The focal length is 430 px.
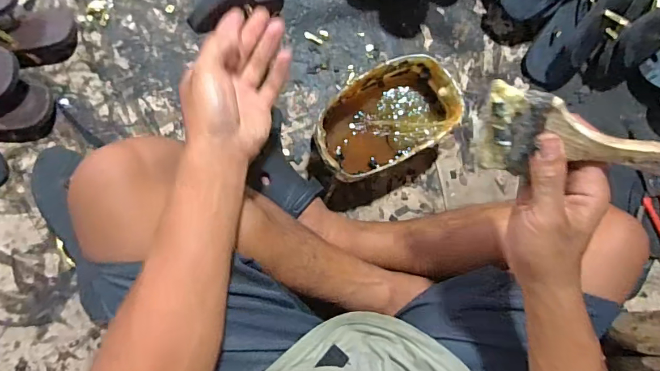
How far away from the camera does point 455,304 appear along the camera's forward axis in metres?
0.497

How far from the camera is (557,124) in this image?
0.992 feet

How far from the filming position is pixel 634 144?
0.960 feet

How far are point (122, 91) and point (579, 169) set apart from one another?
1.977 feet

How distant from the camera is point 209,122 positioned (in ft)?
1.180

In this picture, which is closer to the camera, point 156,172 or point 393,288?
point 156,172

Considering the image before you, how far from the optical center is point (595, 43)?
0.626 meters

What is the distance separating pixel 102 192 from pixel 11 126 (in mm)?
338

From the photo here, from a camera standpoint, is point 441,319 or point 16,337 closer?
point 441,319

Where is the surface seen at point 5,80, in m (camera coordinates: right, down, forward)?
(-0.412, -0.134, 0.569)

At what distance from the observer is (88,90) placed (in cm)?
64.4

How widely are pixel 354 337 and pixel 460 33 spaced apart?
0.484m

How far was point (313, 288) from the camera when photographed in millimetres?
510

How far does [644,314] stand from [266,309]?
58.1cm

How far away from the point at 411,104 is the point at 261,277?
13.43 inches

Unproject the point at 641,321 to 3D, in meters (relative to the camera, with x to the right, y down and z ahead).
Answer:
(0.465, 0.204, 0.622)

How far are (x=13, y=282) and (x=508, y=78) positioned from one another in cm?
79.4

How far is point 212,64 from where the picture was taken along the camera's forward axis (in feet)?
1.208

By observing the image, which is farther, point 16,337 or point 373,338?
point 16,337

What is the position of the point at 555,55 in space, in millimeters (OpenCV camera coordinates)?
(340, -196, 632)

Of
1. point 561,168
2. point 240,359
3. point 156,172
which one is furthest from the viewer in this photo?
point 240,359

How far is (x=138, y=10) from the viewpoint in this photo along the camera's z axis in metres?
0.651

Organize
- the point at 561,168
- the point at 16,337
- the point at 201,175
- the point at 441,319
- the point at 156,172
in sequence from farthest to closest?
1. the point at 16,337
2. the point at 441,319
3. the point at 156,172
4. the point at 201,175
5. the point at 561,168
